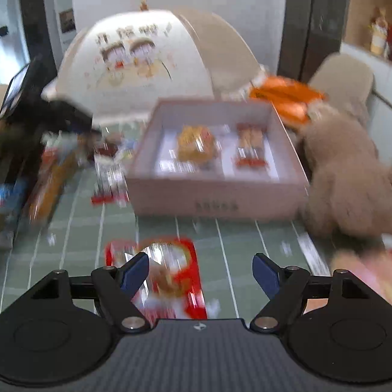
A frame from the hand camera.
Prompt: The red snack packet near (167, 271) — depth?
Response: 226 millimeters.

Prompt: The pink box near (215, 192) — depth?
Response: 242 millimeters.

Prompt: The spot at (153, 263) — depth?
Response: 232 millimeters.

